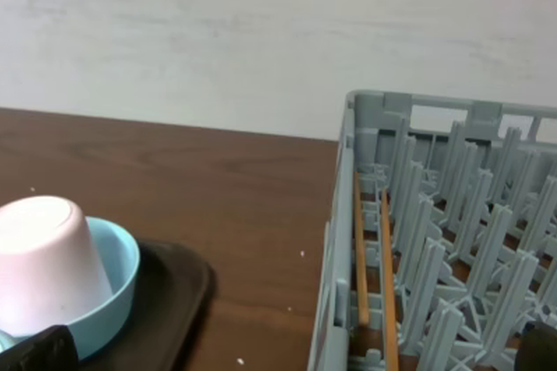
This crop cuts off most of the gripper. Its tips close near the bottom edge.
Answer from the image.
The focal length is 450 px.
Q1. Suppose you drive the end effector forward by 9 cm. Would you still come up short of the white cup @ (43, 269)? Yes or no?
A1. Yes

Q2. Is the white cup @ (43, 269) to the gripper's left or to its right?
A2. Left

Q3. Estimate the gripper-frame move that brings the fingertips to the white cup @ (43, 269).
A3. 13.6 cm to the left, then 7.0 cm down, then 13.9 cm forward

